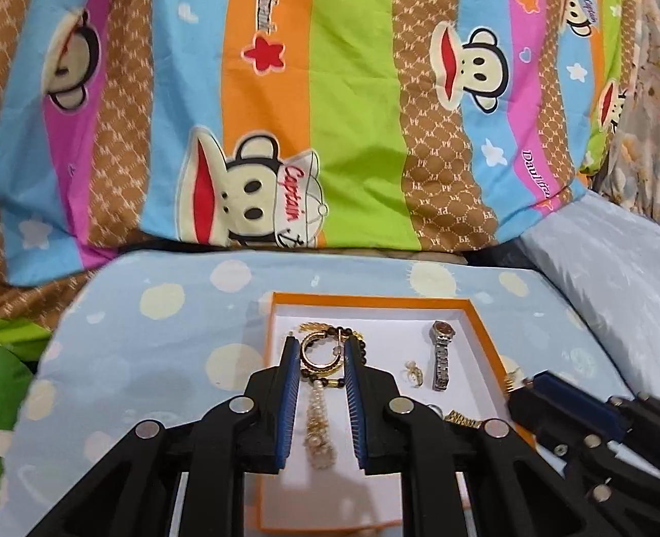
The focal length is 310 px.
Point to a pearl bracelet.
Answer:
(318, 425)

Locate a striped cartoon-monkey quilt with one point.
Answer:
(270, 111)

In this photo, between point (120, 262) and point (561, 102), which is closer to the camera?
point (120, 262)

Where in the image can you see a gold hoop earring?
[321, 370]

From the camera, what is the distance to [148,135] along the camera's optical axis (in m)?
0.374

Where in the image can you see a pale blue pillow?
(636, 290)

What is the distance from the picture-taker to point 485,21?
0.430m

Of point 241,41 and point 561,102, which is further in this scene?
point 561,102

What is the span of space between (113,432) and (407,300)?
29.5 centimetres

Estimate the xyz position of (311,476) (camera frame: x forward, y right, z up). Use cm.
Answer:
(18.5, -1.2, -14.6)

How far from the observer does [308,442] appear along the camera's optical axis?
0.202 m

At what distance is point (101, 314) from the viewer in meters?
0.264

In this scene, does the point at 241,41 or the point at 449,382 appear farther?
the point at 241,41

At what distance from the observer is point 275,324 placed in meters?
0.285

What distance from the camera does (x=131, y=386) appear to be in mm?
213

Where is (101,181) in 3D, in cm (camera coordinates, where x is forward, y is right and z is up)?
(37.4, -35.2, 13.3)

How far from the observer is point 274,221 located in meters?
0.418

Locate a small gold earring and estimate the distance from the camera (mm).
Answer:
(415, 372), 266 mm

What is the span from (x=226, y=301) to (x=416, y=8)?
57.7 cm

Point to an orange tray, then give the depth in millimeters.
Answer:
(372, 303), 304 millimeters

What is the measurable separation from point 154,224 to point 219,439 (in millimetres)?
401

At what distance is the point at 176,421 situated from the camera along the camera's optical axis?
0.658ft

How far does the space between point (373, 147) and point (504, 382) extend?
36.0cm
